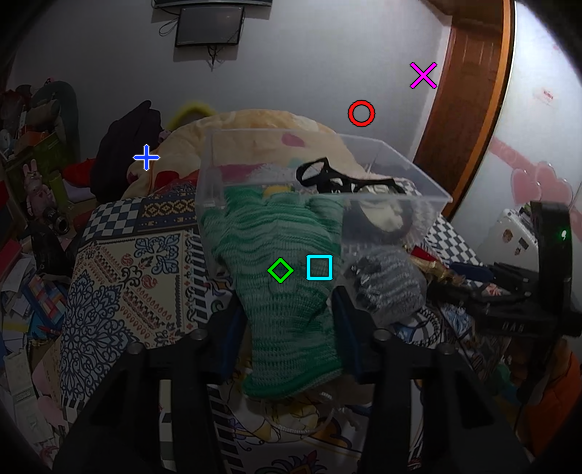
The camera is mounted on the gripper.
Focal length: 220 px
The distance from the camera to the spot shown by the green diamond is 3.9 inches.
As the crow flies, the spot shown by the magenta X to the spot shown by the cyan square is 95.3 inches.
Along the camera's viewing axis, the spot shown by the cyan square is 4.2 inches out.
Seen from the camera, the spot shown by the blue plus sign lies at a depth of 22.6 inches.
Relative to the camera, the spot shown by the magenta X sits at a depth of 57.5 inches.
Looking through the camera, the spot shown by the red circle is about 64.1 inches away.
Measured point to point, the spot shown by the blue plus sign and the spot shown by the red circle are 66.5 inches apart.
